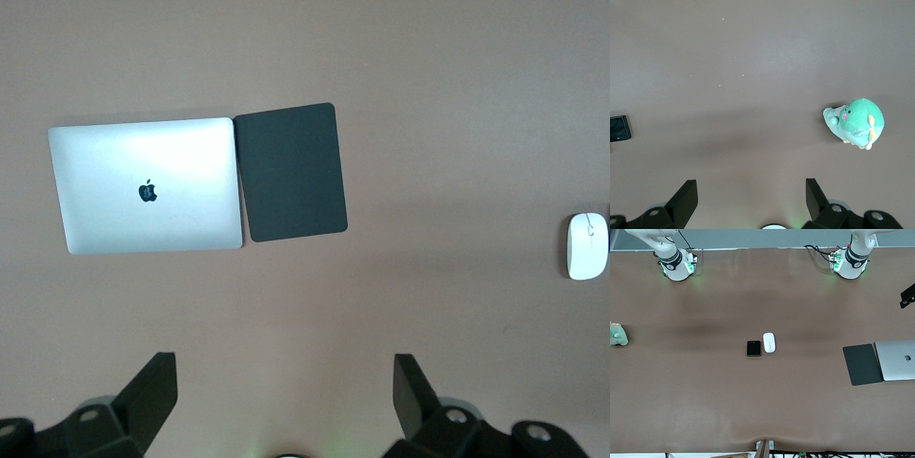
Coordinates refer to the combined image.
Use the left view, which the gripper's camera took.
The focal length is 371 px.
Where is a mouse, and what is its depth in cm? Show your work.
Position in the image: (588, 246)
Edge pixels: (587, 213), (587, 279)
Span in the image = 279 - 213 = 66 px
Real span ≈ 11.2 cm
Distance from the camera = focal length · real span / span in the image = 371 · 11.2 / 66 = 63.0 cm
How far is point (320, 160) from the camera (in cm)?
59.7
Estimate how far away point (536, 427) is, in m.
0.097
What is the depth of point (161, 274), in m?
0.639
